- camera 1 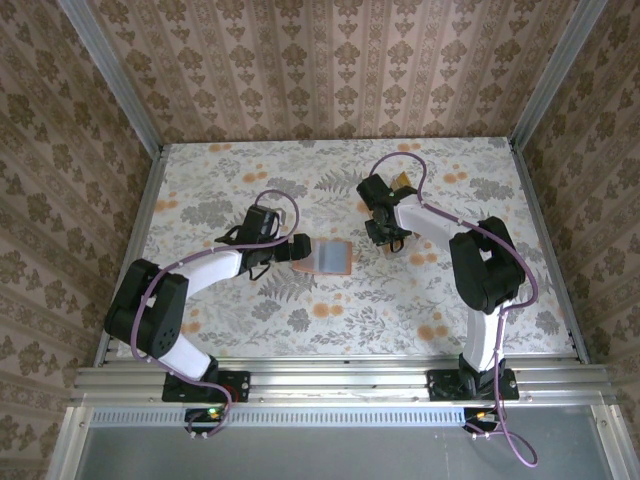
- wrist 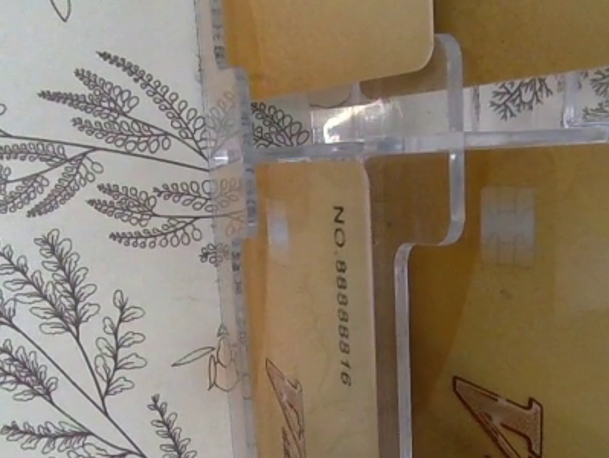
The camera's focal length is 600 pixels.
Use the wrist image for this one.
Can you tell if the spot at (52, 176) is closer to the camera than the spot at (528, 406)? no
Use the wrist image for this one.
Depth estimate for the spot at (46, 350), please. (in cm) 12.1 centimetres
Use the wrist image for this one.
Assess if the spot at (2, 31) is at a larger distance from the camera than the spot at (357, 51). yes
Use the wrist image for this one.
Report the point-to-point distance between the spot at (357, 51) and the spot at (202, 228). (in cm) 5.3 centimetres
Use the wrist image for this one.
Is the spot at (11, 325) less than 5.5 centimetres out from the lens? no
